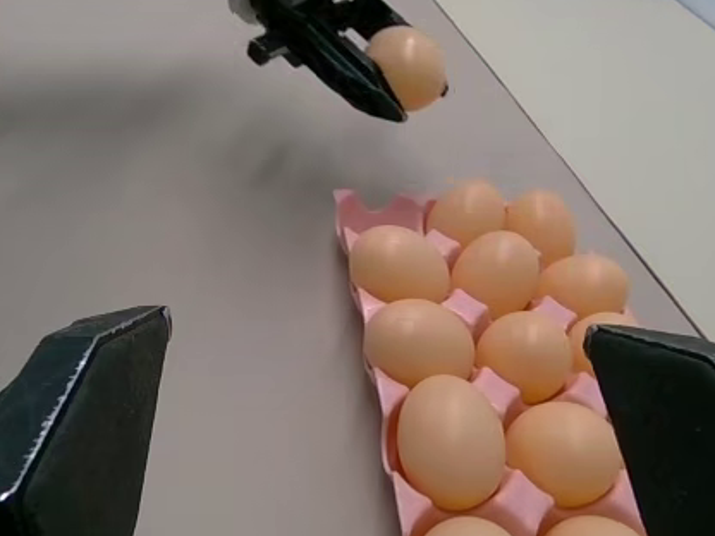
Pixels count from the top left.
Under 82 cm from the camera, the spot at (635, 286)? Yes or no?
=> yes
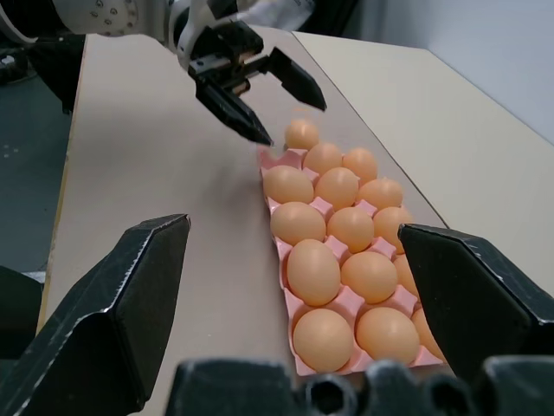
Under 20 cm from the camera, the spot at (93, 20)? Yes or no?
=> no
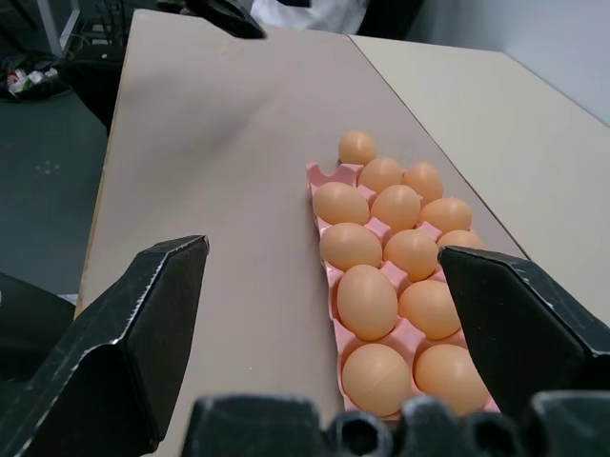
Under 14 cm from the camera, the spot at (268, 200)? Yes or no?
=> no
